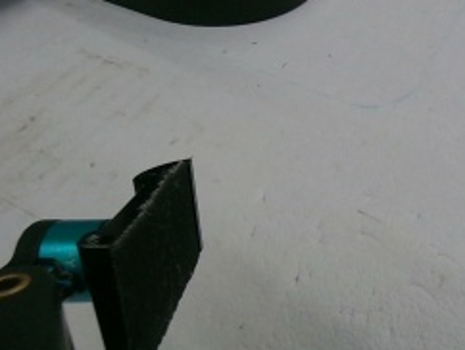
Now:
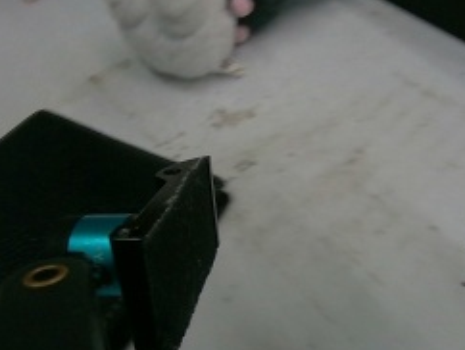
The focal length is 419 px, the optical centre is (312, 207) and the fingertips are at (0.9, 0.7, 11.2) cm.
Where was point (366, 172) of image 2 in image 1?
[35, 133]
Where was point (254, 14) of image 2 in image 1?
out of view
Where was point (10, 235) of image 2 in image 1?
out of view
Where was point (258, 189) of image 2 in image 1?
out of view
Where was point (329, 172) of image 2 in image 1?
out of view
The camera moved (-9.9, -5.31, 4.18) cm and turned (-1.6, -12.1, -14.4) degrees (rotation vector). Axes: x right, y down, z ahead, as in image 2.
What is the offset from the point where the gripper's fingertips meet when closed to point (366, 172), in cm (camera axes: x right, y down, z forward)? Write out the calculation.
In image 1: (35, 133)
Lens distortion: small
With the camera's turn undone = (35, 133) rotated by (1.6, 12.1, 14.4) degrees = (171, 79)
Shift in x = 171 - 366 = -195 px
Pixels from centre = 171 - 312 = -141 px
Depth = (focal length * move right - pixels from centre * move ahead) / shift = (419 * (-9.9) - (-141) * 4.18) / (-195) = (-4148.1 - (-589.38)) / (-195) = -3558.72 / (-195) = 18.2 cm
Right of the camera = (x - centre x) * depth / focal length = (366 - 312) * 18.2 / 419 = 2.3 cm
Down from the camera = (y - centre y) * depth / focal length = (172 - 207) * 18.2 / 419 = -1.5 cm
From the fingertips = (right, down, depth) - fingertips = (2.3, -1.5, 18.2) - (0.9, 0.7, 11.2) = (1.4, -2.2, 7.0) cm
Between the fingers? no
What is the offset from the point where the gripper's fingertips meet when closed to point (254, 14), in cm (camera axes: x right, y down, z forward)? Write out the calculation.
In image 1: out of view, so can't triangulate
Depth by eye ~ 21.0 cm
Right of the camera = (x - centre x) * depth / focal length = (254 - 312) * 21.0 / 419 = -2.9 cm
Down from the camera = (y - centre y) * depth / focal length = (14 - 207) * 21.0 / 419 = -9.7 cm
From the fingertips = (right, down, depth) - fingertips = (-2.9, -9.7, 21.0) - (0.9, 0.7, 11.2) = (-3.8, -10.4, 9.8) cm
Between the fingers? no
